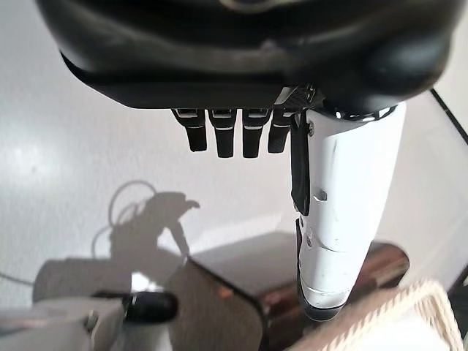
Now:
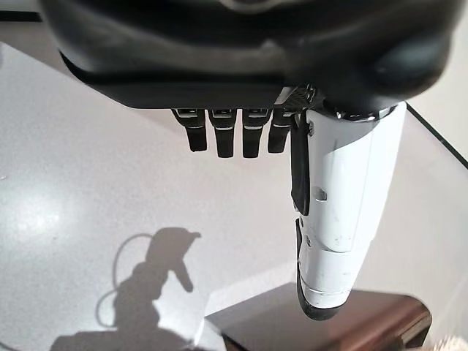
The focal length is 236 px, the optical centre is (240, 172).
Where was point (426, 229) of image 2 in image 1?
[415, 194]
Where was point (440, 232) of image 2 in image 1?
[428, 198]
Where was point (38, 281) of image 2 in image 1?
[17, 211]
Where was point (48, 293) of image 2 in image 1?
[29, 223]
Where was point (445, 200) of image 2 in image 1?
[439, 168]
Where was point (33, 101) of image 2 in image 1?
out of view
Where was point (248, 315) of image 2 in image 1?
[232, 257]
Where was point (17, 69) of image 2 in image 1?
out of view
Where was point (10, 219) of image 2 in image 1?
out of view
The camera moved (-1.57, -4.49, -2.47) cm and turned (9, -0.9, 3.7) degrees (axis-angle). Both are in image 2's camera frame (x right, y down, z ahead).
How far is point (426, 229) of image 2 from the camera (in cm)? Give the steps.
In image 1: (415, 194)
Lens distortion: small
Corrected for the turn = (415, 194) rotated by (-9, 0.9, -3.7) degrees = (427, 221)
Parallax in y = 221 - 229 = -8 px, too small to triangulate
Depth by eye ≈ 102.1 cm
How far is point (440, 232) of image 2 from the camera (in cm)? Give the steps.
In image 1: (428, 198)
Lens distortion: small
Corrected for the turn = (428, 198) rotated by (-9, 0.9, -3.7) degrees = (442, 224)
Parallax in y = 224 - 232 = -8 px, too small to triangulate
Depth by eye ≈ 104.9 cm
